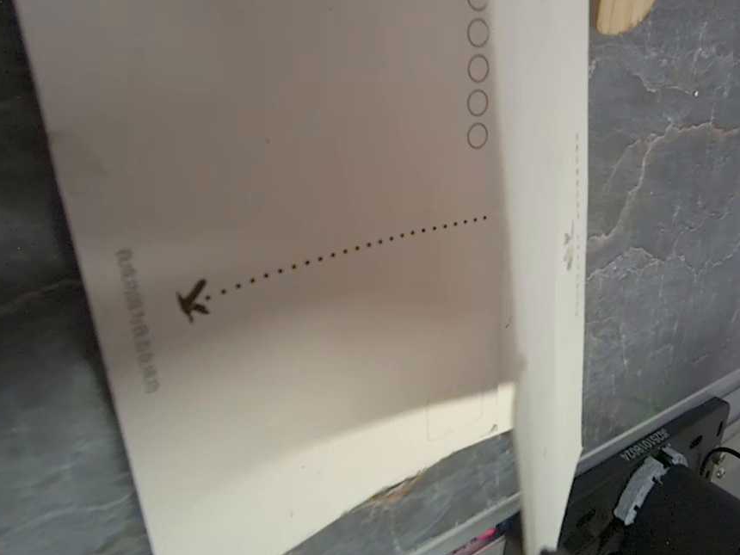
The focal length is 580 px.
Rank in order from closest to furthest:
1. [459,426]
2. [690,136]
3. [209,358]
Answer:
[209,358] → [459,426] → [690,136]

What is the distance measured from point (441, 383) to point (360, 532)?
0.048 m

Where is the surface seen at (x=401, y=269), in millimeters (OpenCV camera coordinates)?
(9, -2, 152)

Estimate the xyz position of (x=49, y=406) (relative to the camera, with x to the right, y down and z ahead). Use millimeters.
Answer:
(-55, 21, 124)

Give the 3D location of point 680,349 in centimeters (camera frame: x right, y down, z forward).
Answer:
(16.0, 3.6, 27.2)

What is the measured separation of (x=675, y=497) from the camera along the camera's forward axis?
0.249 meters

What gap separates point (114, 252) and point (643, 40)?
166mm

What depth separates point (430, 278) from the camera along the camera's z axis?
0.159m

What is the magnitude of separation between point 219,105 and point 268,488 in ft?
0.281

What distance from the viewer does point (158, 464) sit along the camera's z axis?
5.32 inches

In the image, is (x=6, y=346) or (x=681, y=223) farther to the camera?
(x=681, y=223)

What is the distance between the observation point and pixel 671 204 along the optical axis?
0.734 feet

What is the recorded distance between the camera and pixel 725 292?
0.286 metres

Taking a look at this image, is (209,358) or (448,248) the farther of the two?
(448,248)

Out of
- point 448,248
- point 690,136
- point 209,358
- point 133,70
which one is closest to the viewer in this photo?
point 133,70

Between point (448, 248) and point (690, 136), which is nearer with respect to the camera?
point (448, 248)

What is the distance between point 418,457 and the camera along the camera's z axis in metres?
0.181

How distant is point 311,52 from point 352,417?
8.6 centimetres

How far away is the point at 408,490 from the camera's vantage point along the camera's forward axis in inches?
7.33

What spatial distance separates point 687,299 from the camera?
0.259 meters

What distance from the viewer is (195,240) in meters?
0.123

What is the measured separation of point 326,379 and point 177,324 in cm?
3.9

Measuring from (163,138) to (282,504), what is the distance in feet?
0.290
